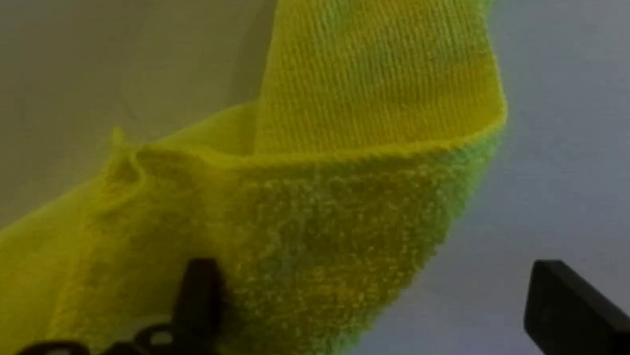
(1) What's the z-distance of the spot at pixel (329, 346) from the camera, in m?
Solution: about 0.154 meters
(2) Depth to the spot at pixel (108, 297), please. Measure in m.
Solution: about 0.154 meters
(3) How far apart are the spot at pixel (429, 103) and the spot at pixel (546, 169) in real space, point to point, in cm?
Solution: about 7.9 centimeters
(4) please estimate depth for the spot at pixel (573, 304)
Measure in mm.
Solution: about 143 millimeters
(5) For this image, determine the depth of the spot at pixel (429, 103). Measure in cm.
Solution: about 15.7 centimeters
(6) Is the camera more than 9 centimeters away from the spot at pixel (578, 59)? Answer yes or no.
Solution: yes
